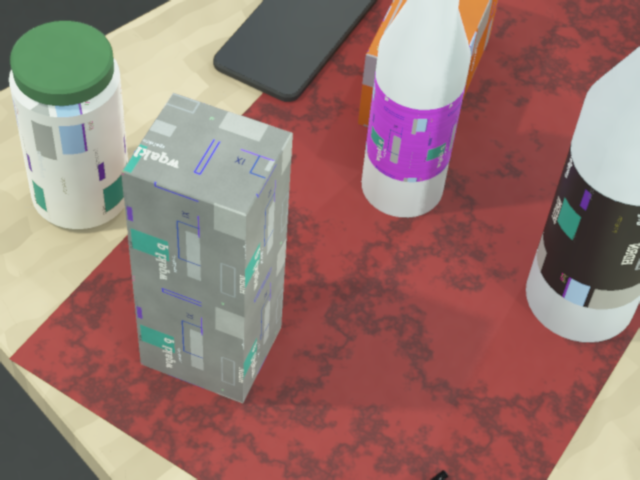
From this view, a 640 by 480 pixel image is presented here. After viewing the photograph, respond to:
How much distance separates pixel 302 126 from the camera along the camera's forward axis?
0.99 metres

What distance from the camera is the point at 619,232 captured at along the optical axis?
0.79m

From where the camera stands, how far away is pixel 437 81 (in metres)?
0.84

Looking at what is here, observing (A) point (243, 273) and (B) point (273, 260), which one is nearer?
(A) point (243, 273)

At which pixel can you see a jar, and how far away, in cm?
(70, 122), 83.0 cm

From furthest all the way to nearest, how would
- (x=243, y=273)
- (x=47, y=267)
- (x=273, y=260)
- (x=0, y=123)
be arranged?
(x=0, y=123), (x=47, y=267), (x=273, y=260), (x=243, y=273)

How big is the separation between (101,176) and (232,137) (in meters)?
0.19

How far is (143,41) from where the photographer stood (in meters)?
1.04

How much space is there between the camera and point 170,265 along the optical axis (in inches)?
29.75

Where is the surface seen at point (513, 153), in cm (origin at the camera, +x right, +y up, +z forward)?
(14.6, 6.5, 99.0)

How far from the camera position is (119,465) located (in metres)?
0.82

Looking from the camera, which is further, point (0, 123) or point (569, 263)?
point (0, 123)

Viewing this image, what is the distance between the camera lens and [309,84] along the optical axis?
1.02 meters

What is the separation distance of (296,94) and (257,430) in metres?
0.29

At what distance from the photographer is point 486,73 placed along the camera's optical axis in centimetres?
103.9

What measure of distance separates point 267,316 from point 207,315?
0.06m

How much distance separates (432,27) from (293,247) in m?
0.20

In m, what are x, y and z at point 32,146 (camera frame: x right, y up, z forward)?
(-0.188, 0.061, 0.859)
